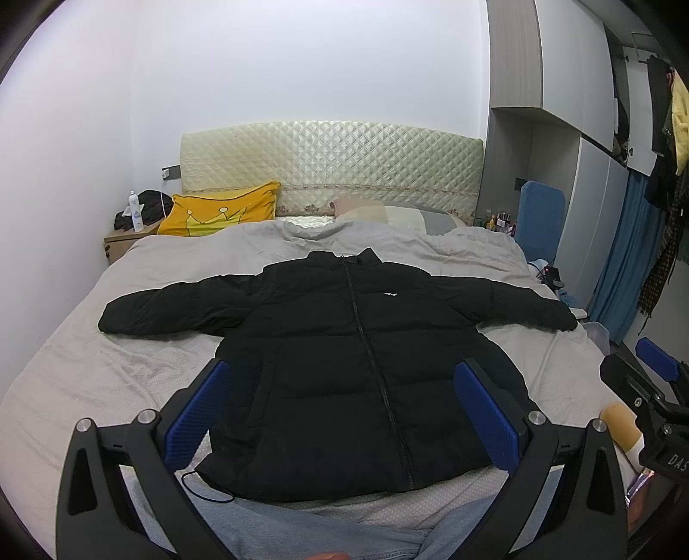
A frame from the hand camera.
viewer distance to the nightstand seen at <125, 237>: 1035 mm
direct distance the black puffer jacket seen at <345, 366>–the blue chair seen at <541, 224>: 1214 mm
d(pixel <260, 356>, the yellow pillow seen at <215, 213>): 931 mm
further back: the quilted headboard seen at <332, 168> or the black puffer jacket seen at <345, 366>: The quilted headboard
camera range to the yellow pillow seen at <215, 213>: 1121 mm
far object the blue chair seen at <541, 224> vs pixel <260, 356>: The blue chair seen at <541, 224>
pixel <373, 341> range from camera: 491 mm
